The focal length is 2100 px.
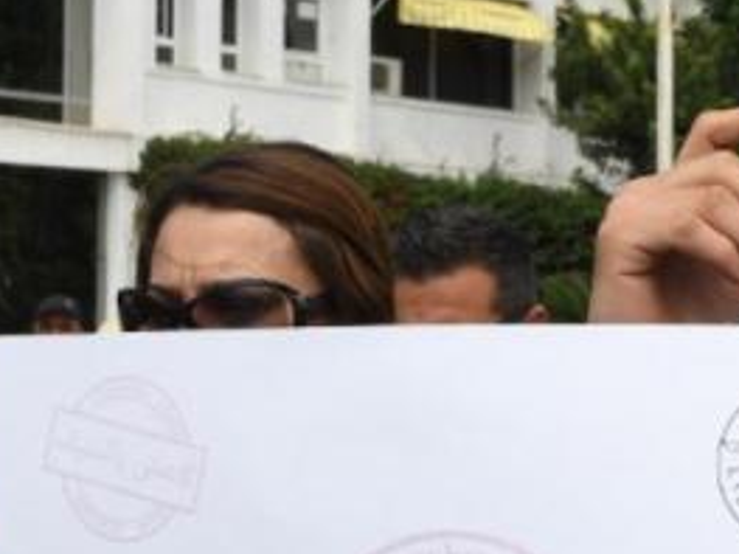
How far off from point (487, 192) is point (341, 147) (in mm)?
1861

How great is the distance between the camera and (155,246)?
2648mm

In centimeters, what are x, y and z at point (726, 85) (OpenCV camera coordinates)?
(394, -212, 2300)

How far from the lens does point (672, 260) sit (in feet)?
5.89

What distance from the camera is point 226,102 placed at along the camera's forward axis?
23806 mm

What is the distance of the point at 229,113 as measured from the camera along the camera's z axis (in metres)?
23.7

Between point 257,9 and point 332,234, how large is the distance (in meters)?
22.0

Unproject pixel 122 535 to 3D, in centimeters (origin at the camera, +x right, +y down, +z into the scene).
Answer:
(-19, 20, 163)

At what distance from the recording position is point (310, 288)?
262 cm

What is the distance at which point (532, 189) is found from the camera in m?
25.4

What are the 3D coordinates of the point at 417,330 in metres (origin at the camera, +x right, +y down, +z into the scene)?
(0.03, 0.04, 1.53)

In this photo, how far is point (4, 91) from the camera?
22.2 metres

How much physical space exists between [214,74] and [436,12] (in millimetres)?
3393

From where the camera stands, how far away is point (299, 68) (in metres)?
25.1

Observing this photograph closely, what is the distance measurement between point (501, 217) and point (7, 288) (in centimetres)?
1654

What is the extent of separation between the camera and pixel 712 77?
933 inches

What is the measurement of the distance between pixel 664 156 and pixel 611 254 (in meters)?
17.0
